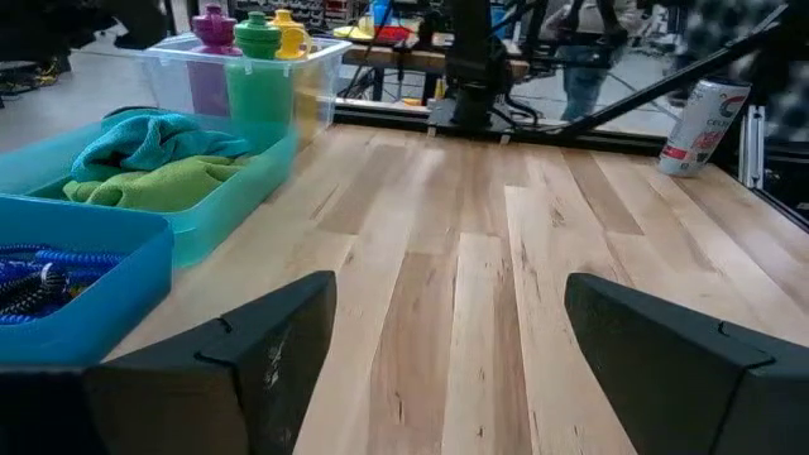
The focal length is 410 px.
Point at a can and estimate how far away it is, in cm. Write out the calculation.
Pixel: (717, 99)
Opposite edges: (682, 115), (722, 136)
Apparent size = √((722 - 682)² + (136 - 115)²) = 45 px
True size ≈ 7.5 cm
Depth = focal length × true size / apparent size = 410 × 7.5 / 45 = 68.3 cm
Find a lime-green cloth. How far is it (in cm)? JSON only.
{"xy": [164, 190], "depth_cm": 40.1}
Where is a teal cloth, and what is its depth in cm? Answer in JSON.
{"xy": [158, 137], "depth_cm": 45.5}
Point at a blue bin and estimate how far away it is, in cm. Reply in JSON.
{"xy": [68, 339], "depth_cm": 24.8}
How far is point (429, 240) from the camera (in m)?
0.446
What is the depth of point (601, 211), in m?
0.551
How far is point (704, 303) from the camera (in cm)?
40.5
